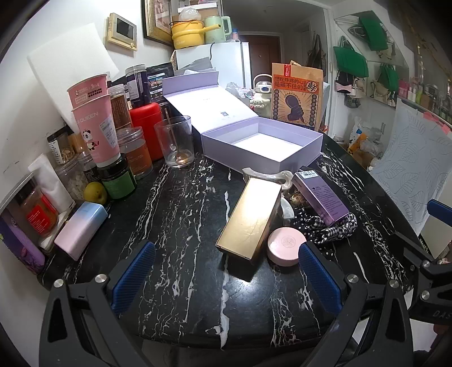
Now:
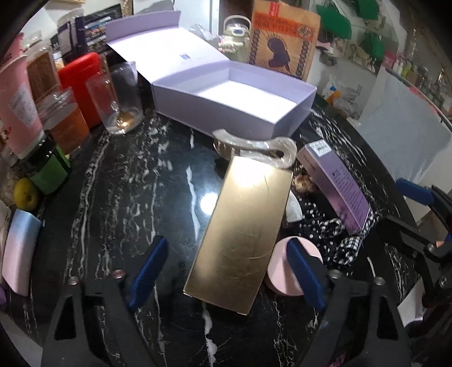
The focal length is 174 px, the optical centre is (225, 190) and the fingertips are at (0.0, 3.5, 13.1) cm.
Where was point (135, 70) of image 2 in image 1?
[190, 123]
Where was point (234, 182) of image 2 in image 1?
[248, 192]
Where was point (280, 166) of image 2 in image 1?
[283, 188]
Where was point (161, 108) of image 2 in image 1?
[207, 153]
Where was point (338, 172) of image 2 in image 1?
[319, 188]
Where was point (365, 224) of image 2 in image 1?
[344, 223]
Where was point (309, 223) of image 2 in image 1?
[298, 220]
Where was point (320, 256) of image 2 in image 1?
[304, 239]
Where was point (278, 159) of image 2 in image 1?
[282, 184]
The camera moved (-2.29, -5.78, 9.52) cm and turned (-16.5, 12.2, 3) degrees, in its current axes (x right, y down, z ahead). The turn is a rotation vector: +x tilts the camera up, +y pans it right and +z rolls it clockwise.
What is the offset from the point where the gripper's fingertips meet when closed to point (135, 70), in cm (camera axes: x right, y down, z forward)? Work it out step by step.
Match in image 1: (190, 123)
Lens distortion: too large to triangulate
Estimated depth: about 18.6 cm
Right of the camera: about -13.4 cm
Down from the camera: about -18.0 cm
From the fingertips = (right, down, depth) - fingertips = (-13.4, -18.0, 18.6) - (0.0, 3.5, 13.1) = (-13.4, -21.5, 5.5) cm
Is that point where the fingertips would close? no
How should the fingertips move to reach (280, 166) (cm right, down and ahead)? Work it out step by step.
Match in image 1: (283, 188)
Lens distortion: small
With the camera's turn undone = (283, 188) rotated by (16.5, -12.2, -3) degrees = (244, 135)
Parallax in x = 244 - 280 = -36 px
Pixels from centre = 244 - 225 = 19 px
Depth = (focal length * move right - pixels from centre * move ahead) / parallax = (174 * (-2.29) - 19 * 9.52) / (-36) = (-398.46 - 180.88) / (-36) = -579.34 / (-36) = 16.1 cm
Right of the camera: about 5.4 cm
Down from the camera: about -2.4 cm
From the fingertips = (right, down, depth) - fingertips = (5.4, -2.4, 16.1) - (0.0, 3.5, 13.1) = (5.4, -5.9, 3.0) cm
Is that point where the fingertips would close? no
